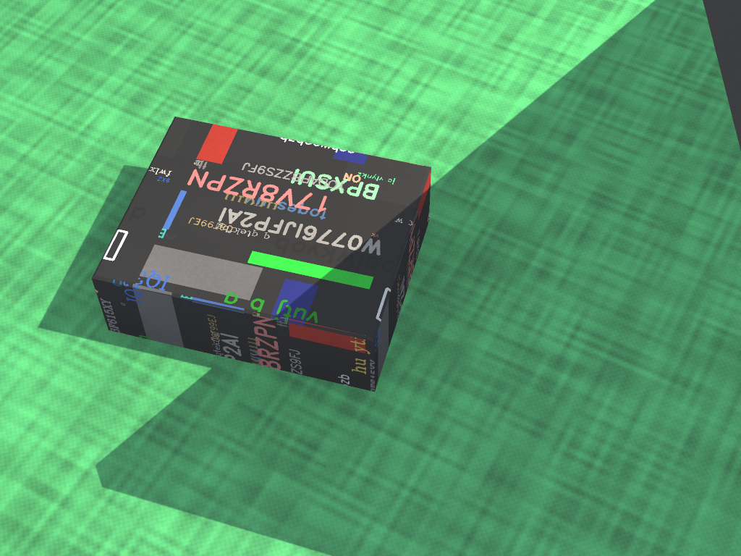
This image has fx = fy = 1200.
I'd like the distance from the camera to the box located at [267, 252].
(a) 0.344 m
(b) 0.050 m
(c) 0.095 m
(d) 0.181 m
Answer: a
what depth is the point at [288, 307] at
(a) 0.333 m
(b) 0.491 m
Answer: a
Tell me the distance from the viewpoint to the point at [504, 401].
(a) 1.088 m
(b) 0.346 m
(c) 0.614 m
(d) 1.929 m
Answer: b
Where along the depth axis is the point at [209, 157], counting from the camera?
(a) 0.200 m
(b) 0.109 m
(c) 0.059 m
(d) 0.366 m
Answer: d
Where along the depth axis is the point at [73, 121], counting from the camera?
(a) 0.414 m
(b) 1.557 m
(c) 0.214 m
(d) 0.803 m
Answer: a
